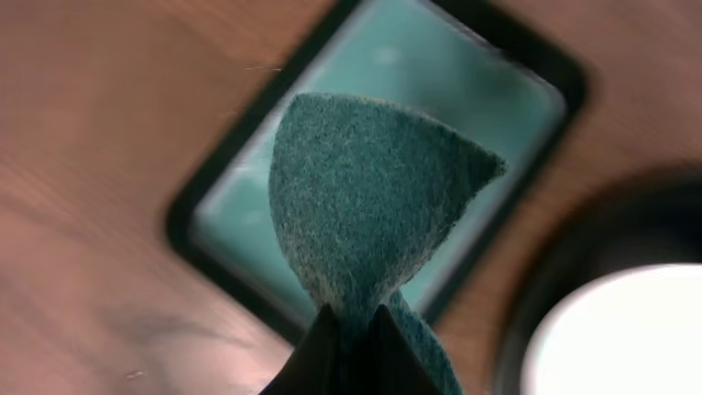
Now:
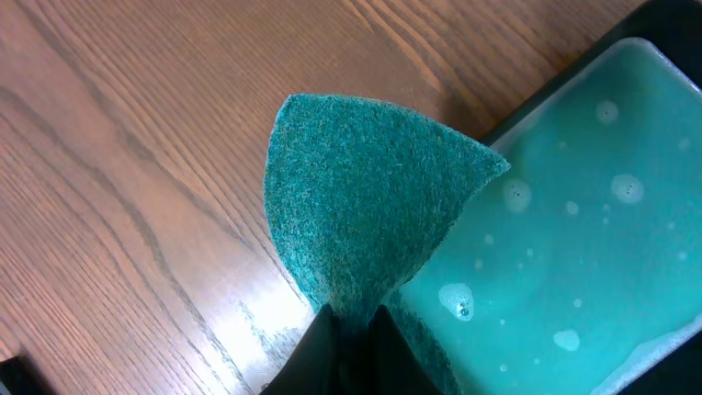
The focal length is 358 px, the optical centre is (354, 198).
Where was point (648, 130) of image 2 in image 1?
[422, 56]
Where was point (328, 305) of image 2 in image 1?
on the gripper
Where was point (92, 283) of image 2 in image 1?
out of view
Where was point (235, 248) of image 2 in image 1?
[78, 243]
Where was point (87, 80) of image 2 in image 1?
out of view
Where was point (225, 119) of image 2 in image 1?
[46, 121]
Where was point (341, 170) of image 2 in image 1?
moved
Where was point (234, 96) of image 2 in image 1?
[51, 98]
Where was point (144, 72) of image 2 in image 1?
out of view
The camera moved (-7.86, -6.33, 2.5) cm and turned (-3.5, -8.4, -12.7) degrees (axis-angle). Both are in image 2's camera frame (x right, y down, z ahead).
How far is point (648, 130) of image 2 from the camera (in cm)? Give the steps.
Match in image 1: (422, 56)
Lens distortion: small
Corrected for the turn = (422, 56) rotated by (3.5, 8.4, 12.7) degrees = (515, 49)
Parallax in x = 515 - 648 = -133 px
Pixels from centre = 515 - 354 = 161 px
Depth = (focal length * move right - pixels from centre * move ahead) / parallax = (358 * (-7.86) - 161 * 2.5) / (-133) = (-2813.88 - 402.5) / (-133) = -3216.38 / (-133) = 24.2 cm
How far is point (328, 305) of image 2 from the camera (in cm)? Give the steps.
Match in image 1: it moves with the camera, so can't triangulate
Depth by eye ≈ 8.7 cm
